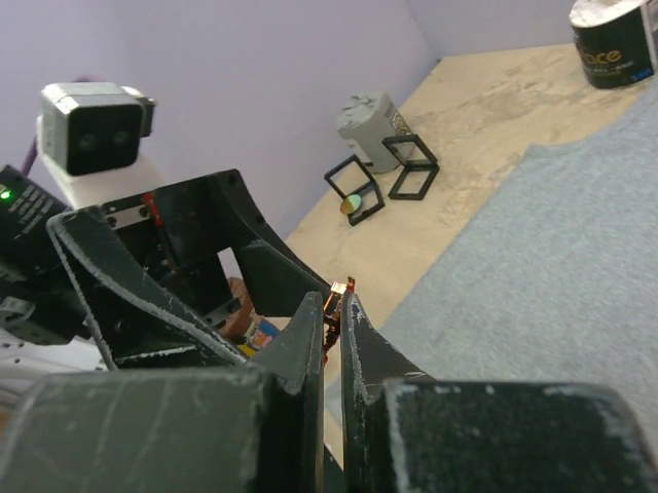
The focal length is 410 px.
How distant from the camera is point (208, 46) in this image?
67.3 cm

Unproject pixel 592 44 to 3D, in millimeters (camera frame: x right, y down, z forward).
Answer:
(320, -261, 500)

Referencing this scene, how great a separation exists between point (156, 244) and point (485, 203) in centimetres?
44.7

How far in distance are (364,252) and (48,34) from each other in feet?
1.823

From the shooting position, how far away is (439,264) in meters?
0.538

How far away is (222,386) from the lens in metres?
0.033

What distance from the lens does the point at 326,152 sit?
2.751 feet

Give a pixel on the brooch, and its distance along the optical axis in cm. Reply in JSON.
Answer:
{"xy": [338, 300], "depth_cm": 13.6}

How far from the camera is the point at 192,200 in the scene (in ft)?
0.819

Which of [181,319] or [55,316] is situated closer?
[181,319]

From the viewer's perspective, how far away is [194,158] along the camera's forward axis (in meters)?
0.715

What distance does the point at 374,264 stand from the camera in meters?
0.617

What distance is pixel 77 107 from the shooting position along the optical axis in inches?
7.50

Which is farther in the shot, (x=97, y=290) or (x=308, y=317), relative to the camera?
(x=97, y=290)

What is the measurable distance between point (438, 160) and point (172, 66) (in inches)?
18.28

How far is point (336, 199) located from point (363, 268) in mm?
217

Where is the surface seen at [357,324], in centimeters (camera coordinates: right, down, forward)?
(0.5, 1.9, 10.8)
